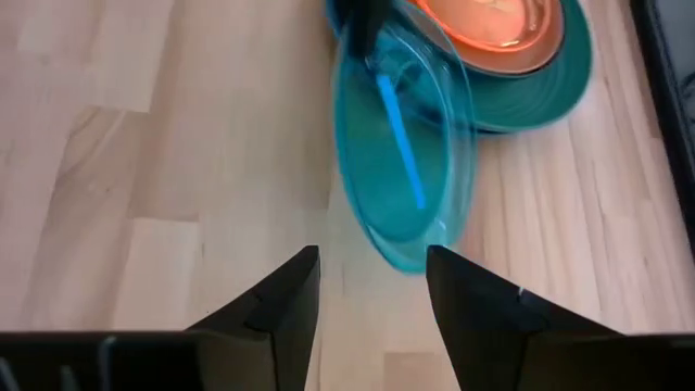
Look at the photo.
lateral and vertical TCP move to the orange plate at <501, 26>: right: 13.7 cm / up: 9.1 cm
end effector to the orange plate at <501, 26> axial: 27.0 cm
